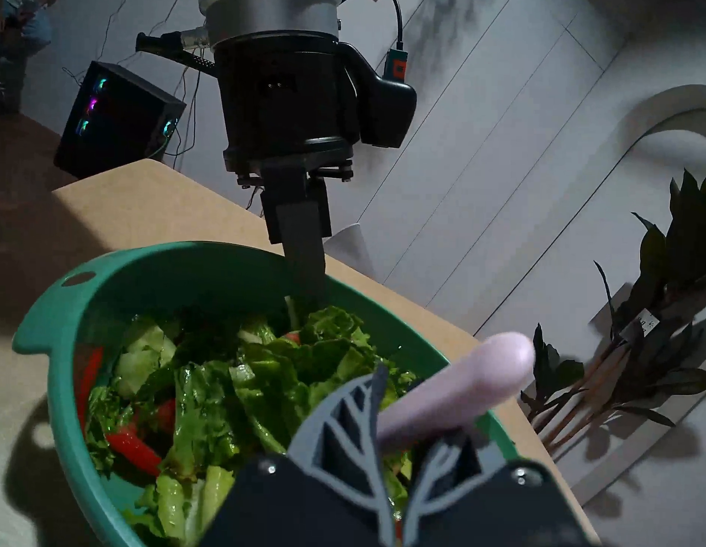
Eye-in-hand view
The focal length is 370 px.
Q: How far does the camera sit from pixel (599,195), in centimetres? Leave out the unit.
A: 196.6
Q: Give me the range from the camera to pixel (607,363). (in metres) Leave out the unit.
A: 1.183
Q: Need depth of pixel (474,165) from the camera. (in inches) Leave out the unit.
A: 91.2
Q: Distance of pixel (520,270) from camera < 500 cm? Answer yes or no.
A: yes
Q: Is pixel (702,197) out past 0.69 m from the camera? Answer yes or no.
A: yes
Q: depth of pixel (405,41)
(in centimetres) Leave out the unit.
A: 202.1
